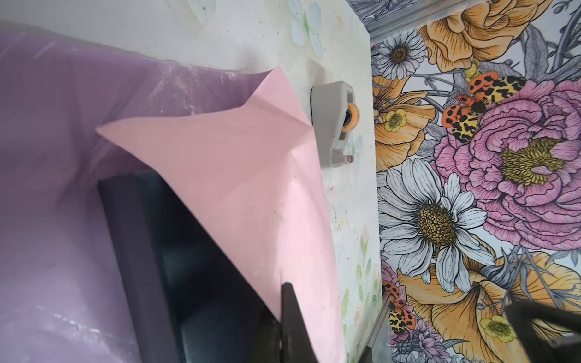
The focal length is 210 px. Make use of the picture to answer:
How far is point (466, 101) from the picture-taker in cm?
53.4

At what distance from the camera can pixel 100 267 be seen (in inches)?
4.85

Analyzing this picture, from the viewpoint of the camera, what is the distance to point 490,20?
1.622 ft

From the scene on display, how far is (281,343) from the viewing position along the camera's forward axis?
2.57 inches

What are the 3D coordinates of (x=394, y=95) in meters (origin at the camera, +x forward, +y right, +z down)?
(0.622, 0.300, -0.234)

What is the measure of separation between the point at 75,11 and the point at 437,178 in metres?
0.703

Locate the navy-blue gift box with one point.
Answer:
(199, 256)

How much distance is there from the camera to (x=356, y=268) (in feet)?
1.537

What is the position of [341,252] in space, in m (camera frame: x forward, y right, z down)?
(0.402, 0.093, 0.122)

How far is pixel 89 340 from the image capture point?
119mm

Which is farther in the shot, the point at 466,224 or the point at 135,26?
the point at 466,224

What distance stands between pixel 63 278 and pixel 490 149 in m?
0.730

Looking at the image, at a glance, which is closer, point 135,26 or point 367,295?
point 135,26

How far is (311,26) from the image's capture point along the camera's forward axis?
32.7 centimetres

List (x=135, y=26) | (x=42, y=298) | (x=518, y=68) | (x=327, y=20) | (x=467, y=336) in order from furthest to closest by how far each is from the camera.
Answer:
(x=467, y=336)
(x=518, y=68)
(x=327, y=20)
(x=135, y=26)
(x=42, y=298)

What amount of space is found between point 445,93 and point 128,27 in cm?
66.6

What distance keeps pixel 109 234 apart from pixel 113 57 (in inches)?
4.06

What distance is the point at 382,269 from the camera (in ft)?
2.278
